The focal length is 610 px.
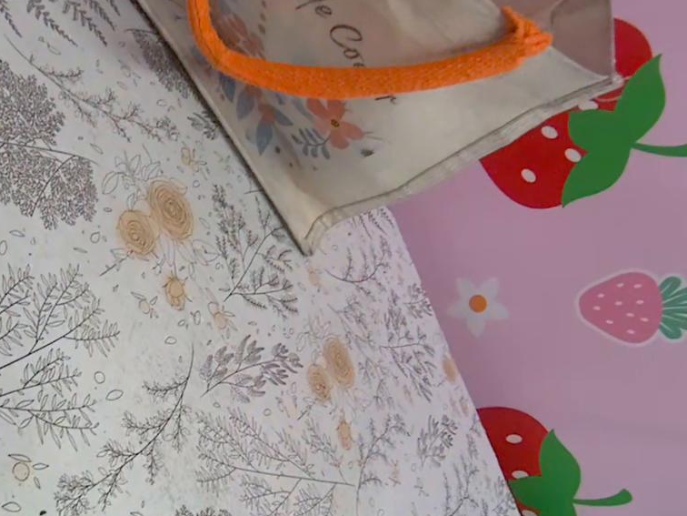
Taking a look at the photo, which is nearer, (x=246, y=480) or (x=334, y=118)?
(x=246, y=480)

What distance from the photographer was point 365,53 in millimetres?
349

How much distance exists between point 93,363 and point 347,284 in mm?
289

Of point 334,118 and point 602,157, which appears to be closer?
point 334,118

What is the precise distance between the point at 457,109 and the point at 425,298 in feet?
0.990

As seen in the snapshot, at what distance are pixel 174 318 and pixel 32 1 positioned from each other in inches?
7.56

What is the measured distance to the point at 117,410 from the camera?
27.3 cm

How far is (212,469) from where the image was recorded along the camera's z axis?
314 mm

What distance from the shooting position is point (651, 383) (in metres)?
0.666

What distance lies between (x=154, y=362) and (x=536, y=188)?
48.3 cm

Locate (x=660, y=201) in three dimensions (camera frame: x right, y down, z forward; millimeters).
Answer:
(266, -42, 652)

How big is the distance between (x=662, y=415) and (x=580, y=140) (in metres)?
0.253

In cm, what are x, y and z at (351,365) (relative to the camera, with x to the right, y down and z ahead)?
(0.1, 7.9, 48.8)

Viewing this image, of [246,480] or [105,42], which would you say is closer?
[246,480]

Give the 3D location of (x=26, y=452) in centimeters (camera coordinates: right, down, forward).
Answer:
(-12.9, 7.5, 22.2)

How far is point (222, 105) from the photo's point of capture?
1.468 feet

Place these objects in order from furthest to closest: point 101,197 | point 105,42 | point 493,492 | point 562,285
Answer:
1. point 562,285
2. point 493,492
3. point 105,42
4. point 101,197

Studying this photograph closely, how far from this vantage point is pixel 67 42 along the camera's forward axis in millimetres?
344

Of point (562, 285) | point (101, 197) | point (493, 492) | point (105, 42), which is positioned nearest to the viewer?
point (101, 197)

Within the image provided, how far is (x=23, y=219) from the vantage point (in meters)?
0.267

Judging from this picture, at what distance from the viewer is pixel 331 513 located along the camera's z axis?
0.391 metres

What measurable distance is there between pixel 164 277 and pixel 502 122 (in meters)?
0.213

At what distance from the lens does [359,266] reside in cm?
56.6
